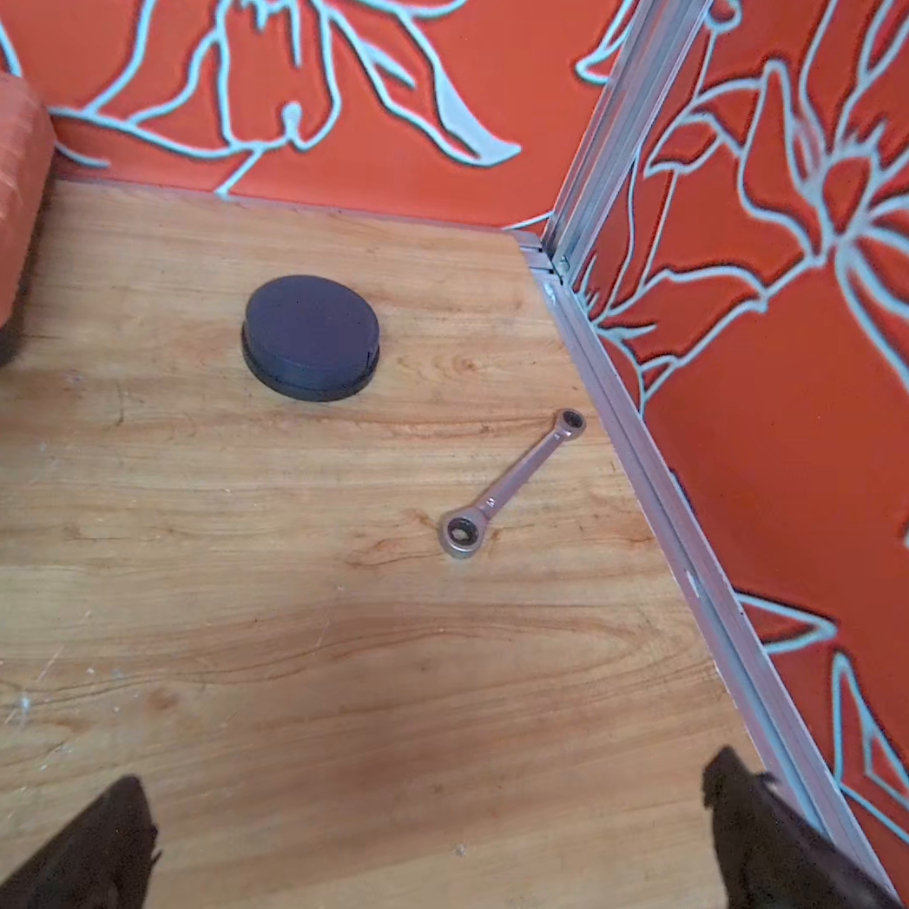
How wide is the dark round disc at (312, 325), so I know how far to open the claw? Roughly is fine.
3 in

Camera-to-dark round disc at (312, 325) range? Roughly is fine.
14 in

